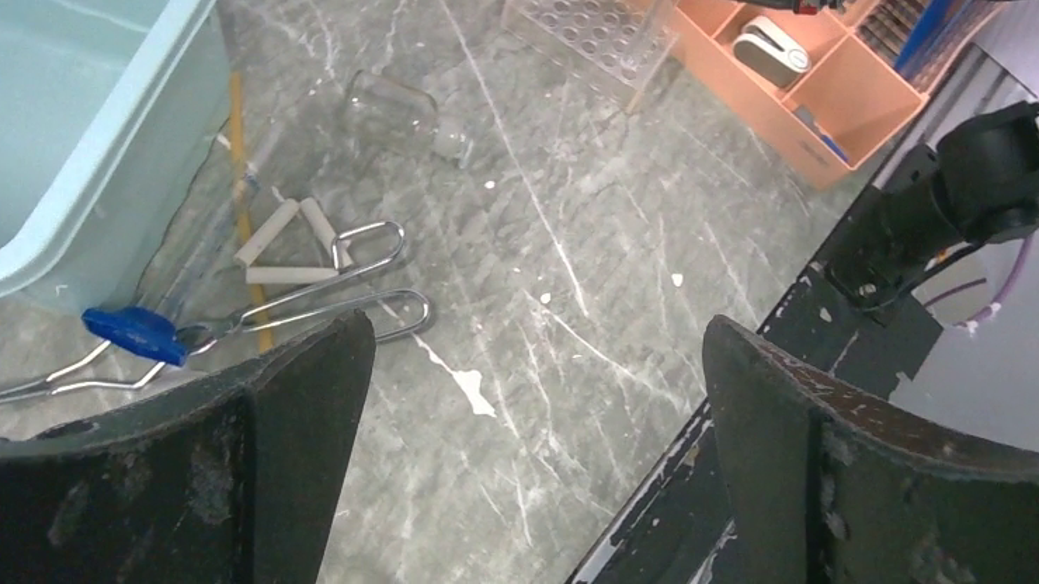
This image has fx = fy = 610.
For horizontal centring in the image, the blue cap seen at (135, 327) has to move to the right.
The teal tub seen at (97, 58) is the target; the vertical direction the blue cap seen at (135, 327) needs to travel in the image is up.
